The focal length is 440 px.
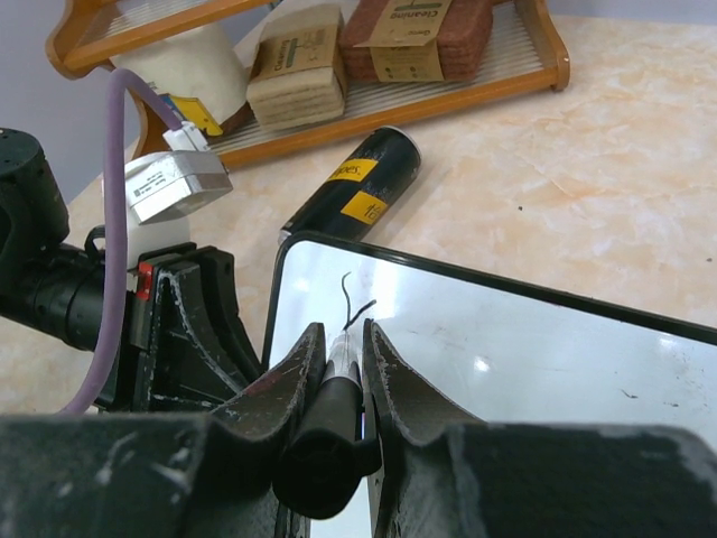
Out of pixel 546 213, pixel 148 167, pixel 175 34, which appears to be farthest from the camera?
pixel 175 34

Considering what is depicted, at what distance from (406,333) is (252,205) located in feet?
1.069

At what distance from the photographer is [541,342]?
0.176 metres

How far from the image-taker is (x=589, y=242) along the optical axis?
34.6 cm

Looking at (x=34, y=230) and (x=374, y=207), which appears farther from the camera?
(x=374, y=207)

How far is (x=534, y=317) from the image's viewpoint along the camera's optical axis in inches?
6.99

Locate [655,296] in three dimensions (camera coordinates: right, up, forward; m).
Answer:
(0.212, -0.017, 0.310)

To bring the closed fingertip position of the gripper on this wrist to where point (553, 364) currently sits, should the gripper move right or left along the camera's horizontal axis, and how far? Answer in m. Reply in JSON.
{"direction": "right", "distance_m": 0.082}

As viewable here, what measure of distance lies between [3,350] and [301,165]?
1.254ft

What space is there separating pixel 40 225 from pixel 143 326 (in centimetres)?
7.9

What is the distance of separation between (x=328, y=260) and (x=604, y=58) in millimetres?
409

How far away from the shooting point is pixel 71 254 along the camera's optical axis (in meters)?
0.253

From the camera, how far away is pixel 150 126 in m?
0.551

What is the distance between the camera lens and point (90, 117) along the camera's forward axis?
2.020ft

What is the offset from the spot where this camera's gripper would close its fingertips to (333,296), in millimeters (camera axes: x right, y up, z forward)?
(-9, 8, 78)

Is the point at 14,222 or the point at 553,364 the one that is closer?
the point at 553,364

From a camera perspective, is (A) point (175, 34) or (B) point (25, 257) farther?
(A) point (175, 34)

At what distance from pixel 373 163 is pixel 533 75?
0.193 m

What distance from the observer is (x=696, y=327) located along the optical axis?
15.4cm

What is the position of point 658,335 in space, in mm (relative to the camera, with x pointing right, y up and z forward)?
(109, -23, 158)

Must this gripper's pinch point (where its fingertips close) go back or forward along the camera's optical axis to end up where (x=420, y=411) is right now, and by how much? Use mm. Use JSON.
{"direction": "back", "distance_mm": 76}

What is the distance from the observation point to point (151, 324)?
23.3cm

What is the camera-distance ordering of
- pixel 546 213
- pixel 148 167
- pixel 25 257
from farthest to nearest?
pixel 546 213 > pixel 25 257 > pixel 148 167

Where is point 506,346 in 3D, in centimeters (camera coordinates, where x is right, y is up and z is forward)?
(6.2, -3.1, 18.3)

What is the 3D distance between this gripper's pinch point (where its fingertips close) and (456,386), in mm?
71

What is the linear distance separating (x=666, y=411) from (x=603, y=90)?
0.377 m

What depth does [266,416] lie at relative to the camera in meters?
0.071
